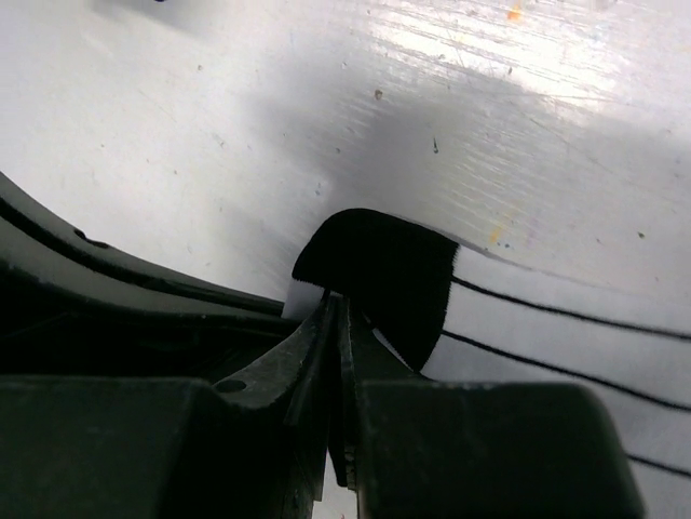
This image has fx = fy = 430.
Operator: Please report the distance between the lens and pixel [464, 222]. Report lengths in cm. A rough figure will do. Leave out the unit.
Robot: 12
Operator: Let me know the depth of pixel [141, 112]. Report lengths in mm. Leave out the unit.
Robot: 205
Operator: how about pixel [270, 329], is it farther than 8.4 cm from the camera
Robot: Yes
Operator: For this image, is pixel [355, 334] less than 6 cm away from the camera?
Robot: No
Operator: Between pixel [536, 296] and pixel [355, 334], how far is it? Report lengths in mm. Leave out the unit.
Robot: 51
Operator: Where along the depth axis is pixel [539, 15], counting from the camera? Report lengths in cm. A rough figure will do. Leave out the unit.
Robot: 11
